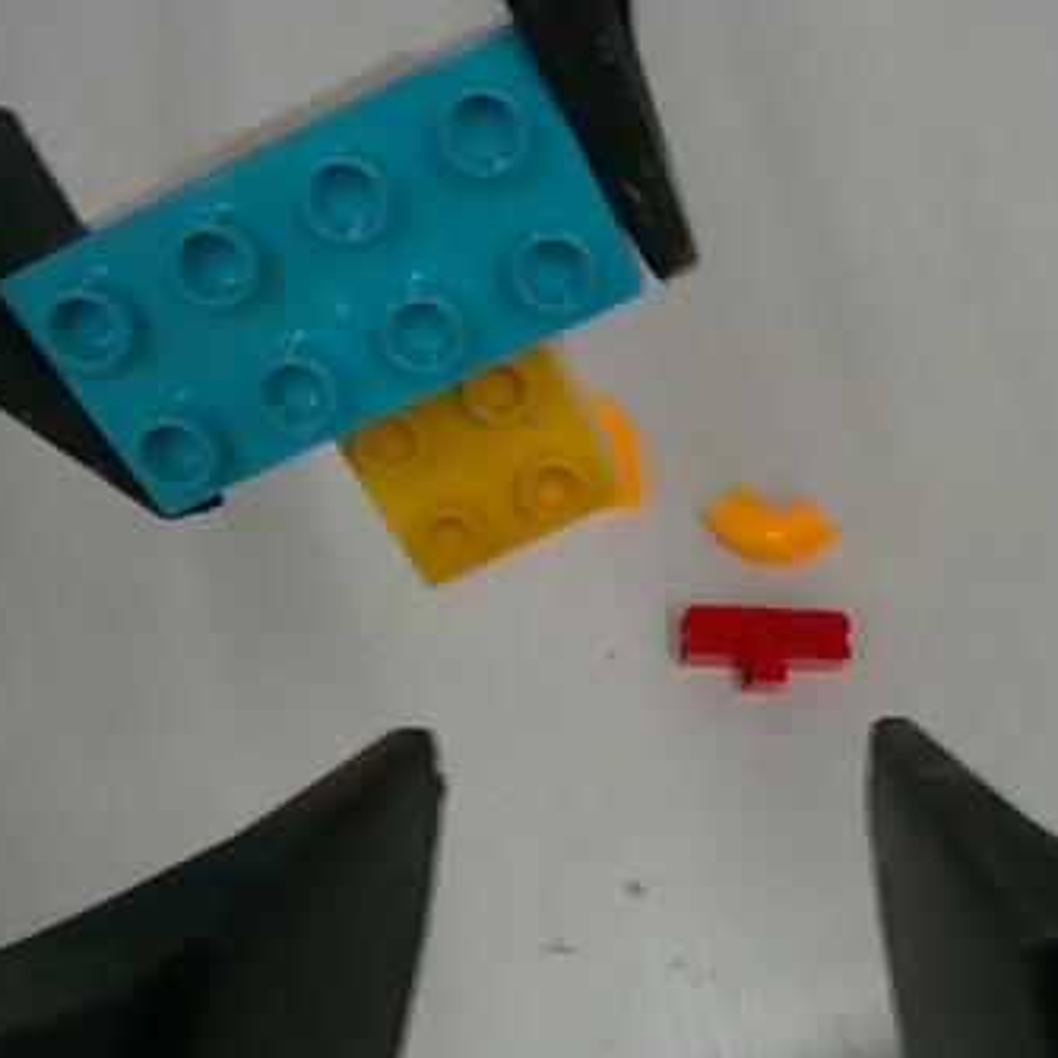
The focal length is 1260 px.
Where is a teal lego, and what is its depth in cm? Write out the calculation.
Location: (327, 261)
Edge pixels: (79, 405), (580, 154)
Size in pixels = sqrt((580 - 79)^2 + (405 - 154)^2) = 560 px
True size: about 6.4 cm
Depth = focal length * true size / size in pixels = 1260 * 6.4 / 560 = 14.4 cm
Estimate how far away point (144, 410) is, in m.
0.145
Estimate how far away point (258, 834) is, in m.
0.108
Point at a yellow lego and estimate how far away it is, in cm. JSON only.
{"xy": [486, 473], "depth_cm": 16.1}
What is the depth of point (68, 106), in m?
0.413
